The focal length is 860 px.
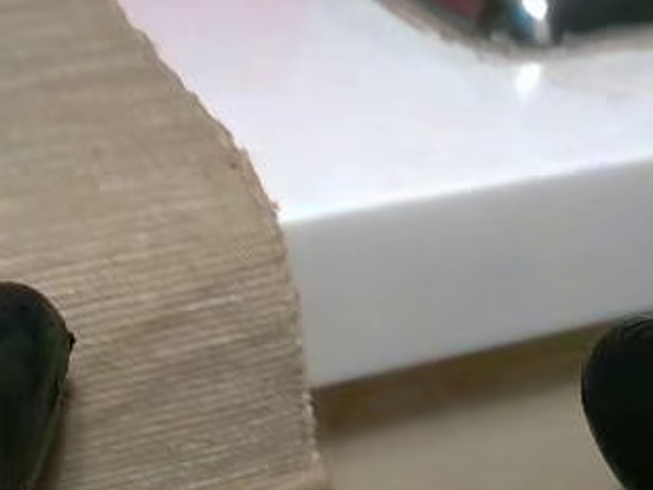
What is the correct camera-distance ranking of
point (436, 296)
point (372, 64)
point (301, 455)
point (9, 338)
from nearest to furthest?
point (9, 338), point (301, 455), point (436, 296), point (372, 64)

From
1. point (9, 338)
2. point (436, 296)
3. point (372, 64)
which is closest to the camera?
point (9, 338)

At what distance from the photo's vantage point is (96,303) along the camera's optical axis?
0.104 meters

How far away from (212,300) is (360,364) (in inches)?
1.48

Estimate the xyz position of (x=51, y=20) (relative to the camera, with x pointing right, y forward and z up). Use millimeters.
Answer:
(-63, 192, 51)

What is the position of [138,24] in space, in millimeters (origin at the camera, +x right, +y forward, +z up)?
(-43, 192, 50)

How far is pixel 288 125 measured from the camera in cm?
14.7

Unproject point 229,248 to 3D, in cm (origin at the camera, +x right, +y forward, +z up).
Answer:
(-1.3, 11.1, 0.0)

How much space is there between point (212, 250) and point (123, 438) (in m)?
0.026

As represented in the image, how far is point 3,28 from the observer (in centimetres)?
18.5

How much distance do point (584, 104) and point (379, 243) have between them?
54 mm

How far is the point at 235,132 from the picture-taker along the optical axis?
0.473ft

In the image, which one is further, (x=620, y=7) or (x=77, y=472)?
(x=620, y=7)

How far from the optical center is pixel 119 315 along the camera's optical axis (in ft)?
0.341

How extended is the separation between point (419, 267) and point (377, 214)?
13mm

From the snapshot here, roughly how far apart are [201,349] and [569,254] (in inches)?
2.70

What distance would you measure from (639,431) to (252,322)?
47 mm

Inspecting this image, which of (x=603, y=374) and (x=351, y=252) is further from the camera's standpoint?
(x=351, y=252)

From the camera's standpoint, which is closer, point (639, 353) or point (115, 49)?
point (639, 353)

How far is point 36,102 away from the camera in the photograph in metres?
0.150

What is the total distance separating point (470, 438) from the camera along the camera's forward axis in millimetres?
188

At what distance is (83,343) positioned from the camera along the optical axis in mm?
102

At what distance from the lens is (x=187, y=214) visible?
0.115 m
